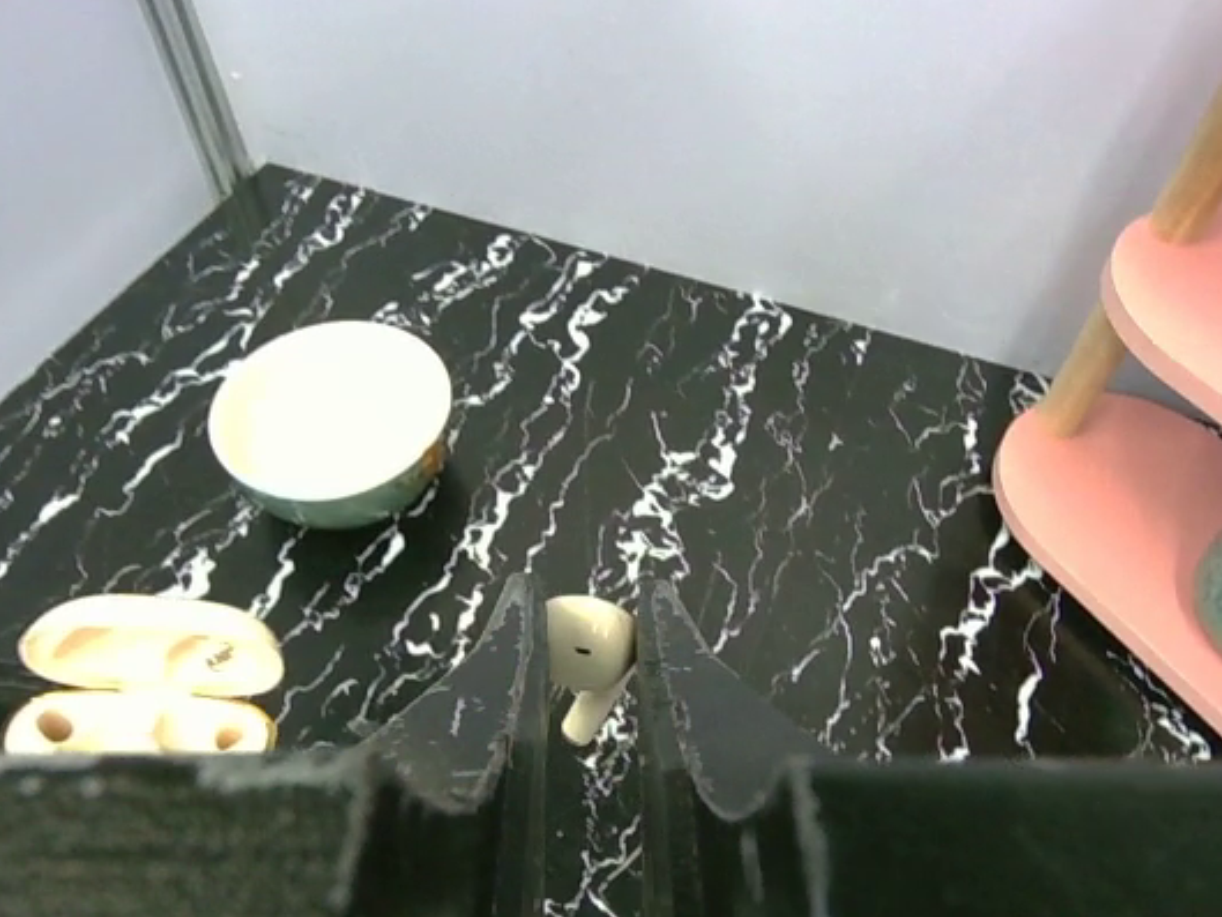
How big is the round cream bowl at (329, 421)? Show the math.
Physical size ≈ 15.1 cm
Opposite edges: (209, 425), (446, 425)
Apparent size = 446 - 209 = 237 px
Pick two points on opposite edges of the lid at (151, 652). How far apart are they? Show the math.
Physical size ≈ 2.0 cm
Opposite edges: (149, 688), (155, 598)
Apparent size = √((155 - 149)² + (688 - 598)²) = 90 px
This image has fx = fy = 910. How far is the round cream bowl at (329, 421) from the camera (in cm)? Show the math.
Distance = focal length · physical size / apparent size = 910 · 15.1 / 237 = 58.0 cm
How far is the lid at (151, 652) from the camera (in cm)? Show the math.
Distance = focal length · physical size / apparent size = 910 · 2.0 / 90 = 20.2 cm
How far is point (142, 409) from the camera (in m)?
0.678
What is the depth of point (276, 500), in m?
0.544
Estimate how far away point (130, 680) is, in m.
0.198
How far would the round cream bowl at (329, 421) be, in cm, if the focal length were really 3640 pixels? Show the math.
Distance = focal length · physical size / apparent size = 3640 · 15.1 / 237 = 231.9 cm
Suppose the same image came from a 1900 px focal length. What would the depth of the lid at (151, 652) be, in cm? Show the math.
Distance = focal length · physical size / apparent size = 1900 · 2.0 / 90 = 42.2 cm
